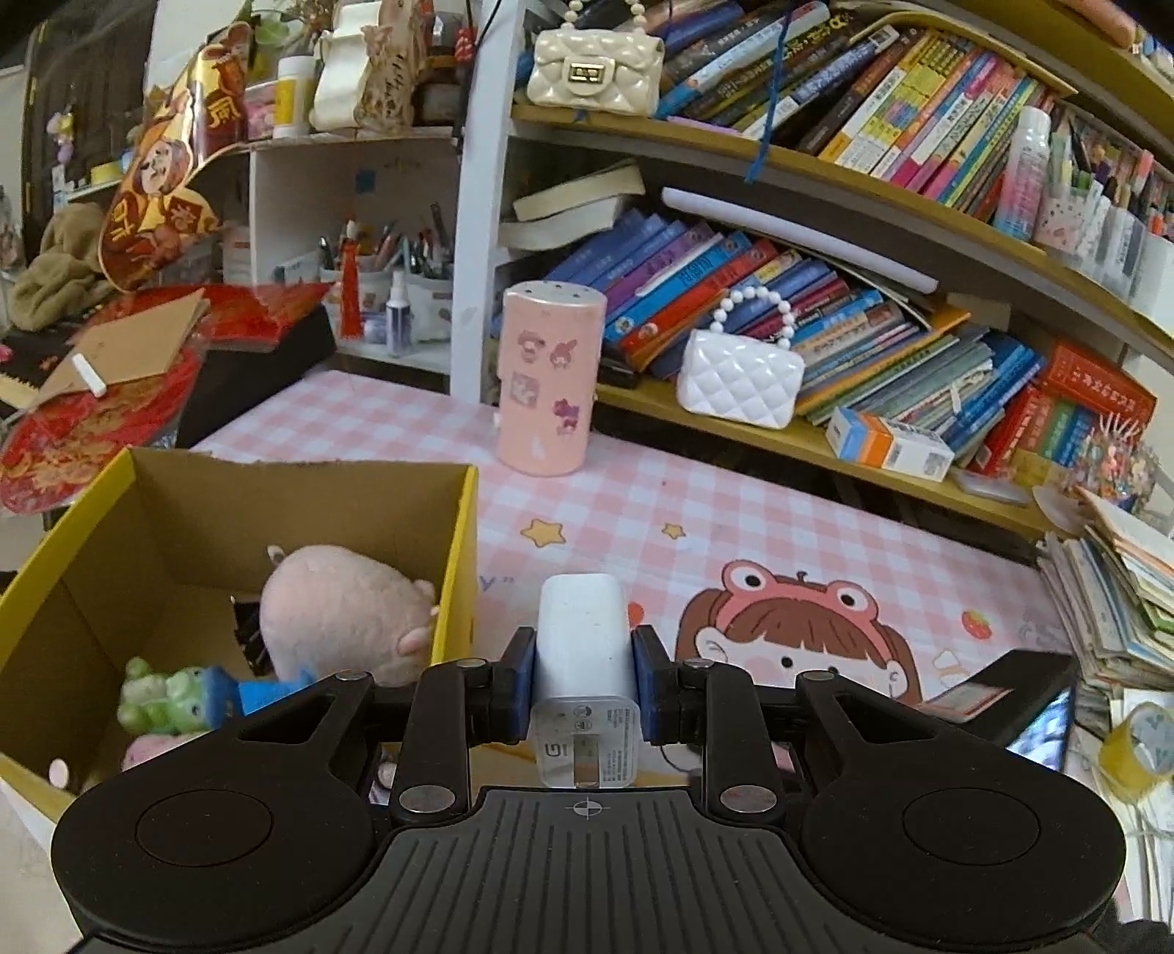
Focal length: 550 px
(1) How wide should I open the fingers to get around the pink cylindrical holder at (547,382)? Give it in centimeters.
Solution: 8.6 centimeters
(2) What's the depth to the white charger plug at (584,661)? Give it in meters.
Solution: 0.125 meters
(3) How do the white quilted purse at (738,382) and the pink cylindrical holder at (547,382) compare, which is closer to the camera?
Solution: the pink cylindrical holder
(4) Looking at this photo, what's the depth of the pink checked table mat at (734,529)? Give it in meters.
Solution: 0.478 meters
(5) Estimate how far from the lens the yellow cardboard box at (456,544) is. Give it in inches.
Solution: 9.2 inches
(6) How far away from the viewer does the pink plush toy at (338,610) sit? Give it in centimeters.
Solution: 25.4 centimeters
